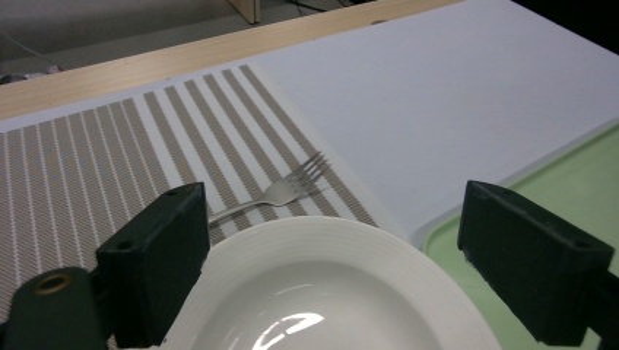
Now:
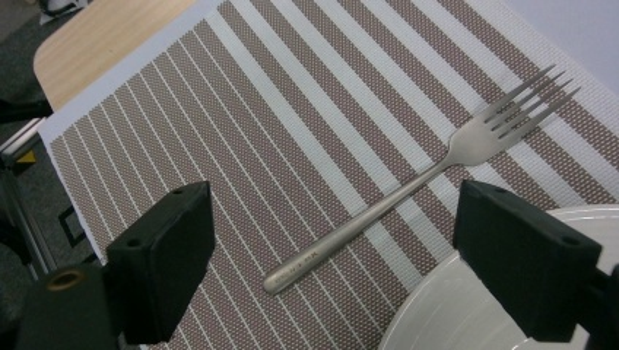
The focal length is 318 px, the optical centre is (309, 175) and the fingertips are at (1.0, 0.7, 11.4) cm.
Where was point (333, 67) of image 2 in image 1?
[206, 139]
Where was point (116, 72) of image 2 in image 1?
[47, 112]
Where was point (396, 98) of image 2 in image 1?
[240, 162]
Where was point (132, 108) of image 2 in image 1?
[47, 136]
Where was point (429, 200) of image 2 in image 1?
[244, 223]
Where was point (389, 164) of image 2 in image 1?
[223, 198]
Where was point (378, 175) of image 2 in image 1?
[215, 203]
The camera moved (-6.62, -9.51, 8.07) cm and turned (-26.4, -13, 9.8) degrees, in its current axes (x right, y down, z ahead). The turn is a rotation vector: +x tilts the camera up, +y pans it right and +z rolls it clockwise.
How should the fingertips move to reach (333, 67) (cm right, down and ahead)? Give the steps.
Match in image 1: (206, 139)
Lens distortion: small
With the camera's turn undone = (206, 139) rotated by (26.4, 13, -9.8) degrees = (254, -8)
Parallax in x = 254 - 333 = -79 px
Pixels from centre = 254 - 309 = -55 px
Depth = (focal length * move right - pixels from centre * move ahead) / parallax = (318 * (-6.62) - (-55) * 8.07) / (-79) = (-2105.16 - (-443.85)) / (-79) = -1661.31 / (-79) = 21.0 cm
Right of the camera = (x - centre x) * depth / focal length = (333 - 309) * 21.0 / 318 = 1.6 cm
Down from the camera = (y - centre y) * depth / focal length = (67 - 175) * 21.0 / 318 = -7.1 cm
From the fingertips = (right, down, depth) - fingertips = (1.6, -7.1, 21.0) - (1.0, 0.7, 11.4) = (0.6, -7.8, 9.6) cm
Between the fingers? no
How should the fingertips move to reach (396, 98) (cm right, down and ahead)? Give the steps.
Match in image 1: (240, 162)
Lens distortion: small
With the camera's turn undone = (240, 162) rotated by (26.4, 13, -9.8) degrees = (295, 11)
Parallax in x = 295 - 396 = -101 px
Pixels from centre = 295 - 309 = -14 px
Depth = (focal length * move right - pixels from centre * move ahead) / parallax = (318 * (-6.62) - (-14) * 8.07) / (-101) = (-2105.16 - (-112.98)) / (-101) = -1992.18 / (-101) = 19.7 cm
Right of the camera = (x - centre x) * depth / focal length = (396 - 309) * 19.7 / 318 = 5.4 cm
Down from the camera = (y - centre y) * depth / focal length = (98 - 175) * 19.7 / 318 = -4.8 cm
From the fingertips = (right, down, depth) - fingertips = (5.4, -4.8, 19.7) - (1.0, 0.7, 11.4) = (4.4, -5.5, 8.3) cm
Between the fingers? no
